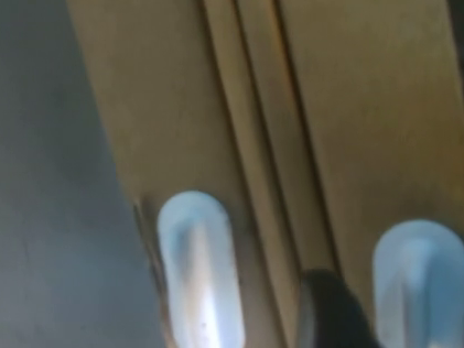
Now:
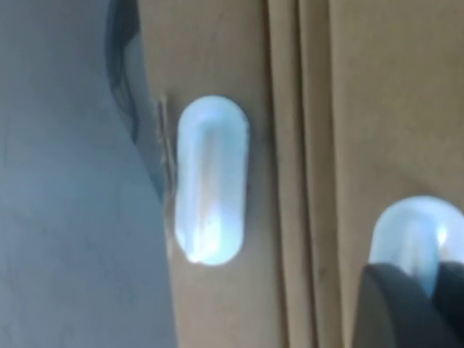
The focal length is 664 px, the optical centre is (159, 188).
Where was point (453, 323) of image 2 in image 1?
on the gripper
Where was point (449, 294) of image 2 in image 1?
on the gripper
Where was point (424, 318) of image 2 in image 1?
on the gripper
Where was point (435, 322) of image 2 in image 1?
on the gripper
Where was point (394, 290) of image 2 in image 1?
on the gripper
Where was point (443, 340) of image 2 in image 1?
on the gripper
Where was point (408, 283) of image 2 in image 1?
on the gripper
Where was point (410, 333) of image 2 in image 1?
on the gripper
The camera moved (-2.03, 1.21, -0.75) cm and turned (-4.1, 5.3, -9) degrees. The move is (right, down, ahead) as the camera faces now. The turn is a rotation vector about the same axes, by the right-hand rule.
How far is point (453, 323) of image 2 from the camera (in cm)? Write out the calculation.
In image 1: it moves with the camera, so can't triangulate
Estimated depth: about 8.9 cm
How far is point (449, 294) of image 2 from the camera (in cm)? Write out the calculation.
In image 1: it moves with the camera, so can't triangulate
Estimated depth: about 10.1 cm
